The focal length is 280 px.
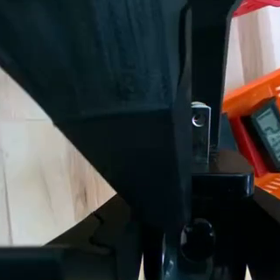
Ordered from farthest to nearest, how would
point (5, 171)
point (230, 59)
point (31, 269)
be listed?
point (230, 59) → point (5, 171) → point (31, 269)

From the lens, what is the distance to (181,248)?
81 millimetres

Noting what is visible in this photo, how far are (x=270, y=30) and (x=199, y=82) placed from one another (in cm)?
23.2

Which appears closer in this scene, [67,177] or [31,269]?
[31,269]

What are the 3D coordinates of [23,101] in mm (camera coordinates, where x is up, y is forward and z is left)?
(29, 218, 86)

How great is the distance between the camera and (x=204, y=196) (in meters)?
0.079

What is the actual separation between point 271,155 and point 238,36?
124 mm

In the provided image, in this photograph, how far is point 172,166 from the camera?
60 mm

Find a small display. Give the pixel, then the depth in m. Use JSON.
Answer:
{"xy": [275, 140], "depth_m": 0.246}

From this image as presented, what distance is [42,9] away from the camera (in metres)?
0.042

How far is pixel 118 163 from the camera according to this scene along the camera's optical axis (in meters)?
0.062

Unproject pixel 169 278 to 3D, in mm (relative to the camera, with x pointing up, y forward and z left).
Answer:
(-41, 83, -9)

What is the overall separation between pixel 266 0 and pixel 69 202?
0.222 metres

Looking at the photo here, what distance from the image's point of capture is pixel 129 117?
5.3 cm

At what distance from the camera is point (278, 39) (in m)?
0.295

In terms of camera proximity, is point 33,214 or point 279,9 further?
point 279,9

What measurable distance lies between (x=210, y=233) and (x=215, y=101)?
58 mm

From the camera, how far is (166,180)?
0.063 m
